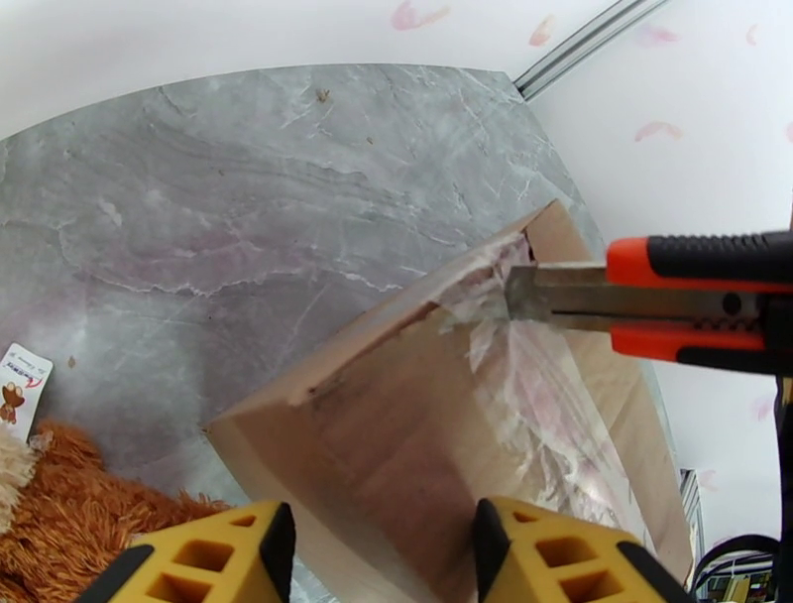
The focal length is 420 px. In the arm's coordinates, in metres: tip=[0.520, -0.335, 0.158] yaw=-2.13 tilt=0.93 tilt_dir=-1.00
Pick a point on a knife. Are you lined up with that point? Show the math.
Knife: pixel (694, 298)
Spot straight below the gripper: (396, 515)
Error right in the picture ~ 0.032 m
Error up in the picture ~ 0.040 m
Picture right, in the arm's axes = (cos(yaw), sin(yaw)) = (cos(-2.13), sin(-2.13)) = (-0.531, -0.848)
Picture up, in the arm's axes = (-sin(yaw), cos(yaw)) = (0.848, -0.531)
Move = error right * picture right + error up * picture up = 0.032 * (-0.531, -0.848) + 0.040 * (0.848, -0.531) = (0.017, -0.048) m
New position = tip + move = (0.520, -0.335) + (0.017, -0.048) = (0.537, -0.383) m
Distance to move = sqrt(0.017**2 + (-0.048)**2) = 0.051 m
Lined up (within 0.02 m)? 0.051 >= 0.02, so no
